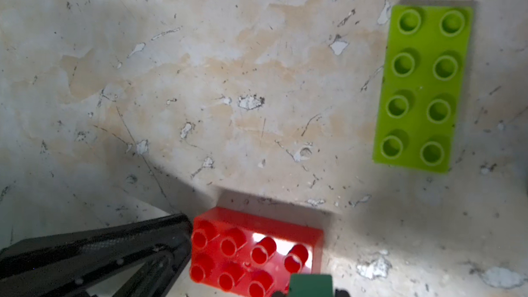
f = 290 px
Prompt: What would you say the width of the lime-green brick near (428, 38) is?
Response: From the image, the width of the lime-green brick near (428, 38) is estimated at 3.0 centimeters.

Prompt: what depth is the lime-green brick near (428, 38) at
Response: The estimated depth of the lime-green brick near (428, 38) from the camera is 11.8 centimeters.

